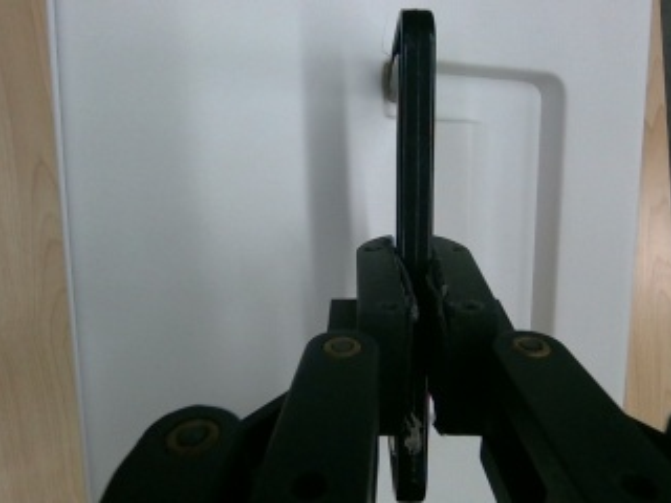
**Question:** Which object has the greater depth, the surface at (227, 430) or the surface at (32, 179)?
**Answer:** surface at (32, 179)

**Question:** Of the surface at (397, 344) and the surface at (357, 436), which has the smaller depth?
**Answer:** surface at (357, 436)

**Question:** what depth is the surface at (445, 397) at
Report lengths in centimetres. Number only.
**Answer:** 7.7

**Question:** the camera and the surface at (34, 36) more than 38 centimetres apart? Reply YES or NO.
**Answer:** NO.

**Question:** The surface at (445, 397) from the surface at (357, 436), distance (centimetres)? Number only.
**Answer:** 2.8

**Question:** Distance from camera to the surface at (445, 361): does it exceed 3 centimetres? Reply YES or NO.
**Answer:** YES.

